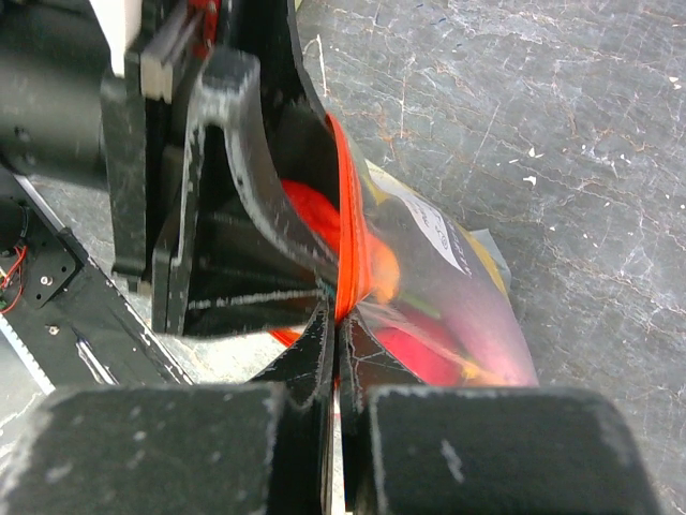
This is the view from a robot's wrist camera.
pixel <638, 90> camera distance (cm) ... 36
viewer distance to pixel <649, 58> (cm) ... 36
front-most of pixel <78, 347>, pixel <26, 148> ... pixel <26, 148>
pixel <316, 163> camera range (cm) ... 18
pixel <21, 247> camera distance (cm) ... 45
